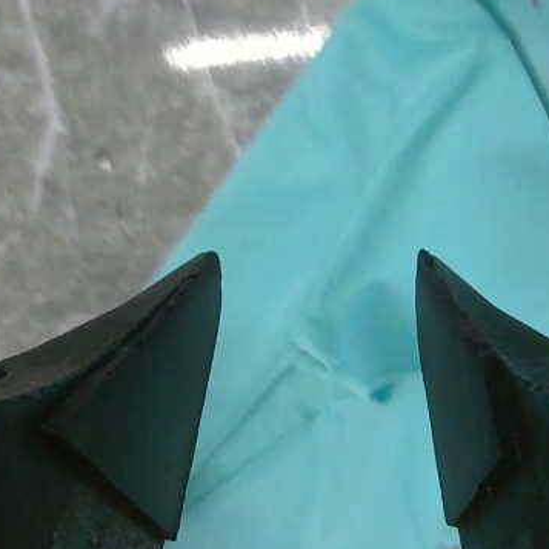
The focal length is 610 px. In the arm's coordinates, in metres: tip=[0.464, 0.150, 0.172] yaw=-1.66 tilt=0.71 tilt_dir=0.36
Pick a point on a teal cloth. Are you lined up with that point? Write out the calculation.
Teal cloth: at (455, 126)
Spot straight below the gripper: (443, 157)
Error right in the picture ~ 0.006 m
Error up in the picture ~ 0.015 m
Picture right, in the arm's axes = (cos(yaw), sin(yaw)) = (cos(-1.66), sin(-1.66)) = (-0.089, -0.996)
Picture up, in the arm's axes = (-sin(yaw), cos(yaw)) = (0.996, -0.089)
Move = error right * picture right + error up * picture up = 0.006 * (-0.089, -0.996) + 0.015 * (0.996, -0.089) = (0.014, -0.007) m
Target = tip + move = (0.464, 0.150) + (0.014, -0.007) = (0.478, 0.143) m
Length of the move = sqrt(0.014**2 + (-0.007)**2) = 0.016 m
Lined up (within 0.02 m)? 0.016 < 0.02, so yes
